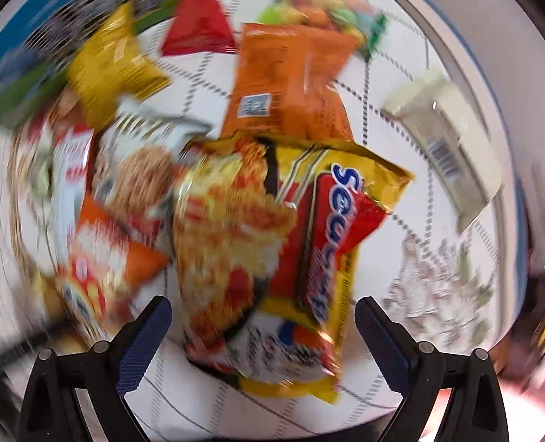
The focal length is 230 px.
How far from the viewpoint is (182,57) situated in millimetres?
137

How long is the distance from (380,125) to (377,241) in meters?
0.089

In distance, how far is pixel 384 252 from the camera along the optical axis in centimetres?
14.7

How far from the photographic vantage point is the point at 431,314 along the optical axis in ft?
0.474

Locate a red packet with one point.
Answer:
(200, 26)

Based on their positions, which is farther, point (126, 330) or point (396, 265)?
point (396, 265)

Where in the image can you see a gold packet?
(115,63)

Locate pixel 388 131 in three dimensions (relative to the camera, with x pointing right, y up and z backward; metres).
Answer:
(0.091, 0.071, -0.154)

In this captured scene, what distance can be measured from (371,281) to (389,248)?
2.7 cm

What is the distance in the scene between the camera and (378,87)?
0.154 meters

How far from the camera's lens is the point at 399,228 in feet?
0.488

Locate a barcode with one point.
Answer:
[444, 159]

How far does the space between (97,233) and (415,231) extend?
21.0 cm

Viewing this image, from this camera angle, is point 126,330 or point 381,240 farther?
point 381,240

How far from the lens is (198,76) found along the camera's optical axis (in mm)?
136

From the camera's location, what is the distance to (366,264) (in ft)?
0.478

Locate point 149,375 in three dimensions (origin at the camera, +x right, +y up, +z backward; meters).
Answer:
(-0.086, -0.108, -0.117)

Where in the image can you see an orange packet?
(290,81)

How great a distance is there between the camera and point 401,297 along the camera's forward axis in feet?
0.471

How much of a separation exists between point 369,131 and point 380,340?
0.463ft
